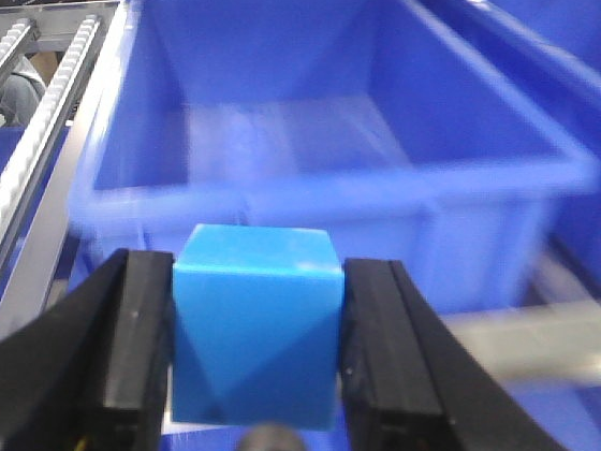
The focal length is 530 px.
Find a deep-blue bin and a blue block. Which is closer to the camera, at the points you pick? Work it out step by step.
Deep-blue bin: at (325, 107), depth ≈ 77.1 cm
Blue block: at (259, 291), depth ≈ 10.2 cm
Compare the depths: 10.2 < 77.1
Closer to the camera: blue block
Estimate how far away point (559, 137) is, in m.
0.379
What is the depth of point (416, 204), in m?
0.341
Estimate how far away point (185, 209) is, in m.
0.327
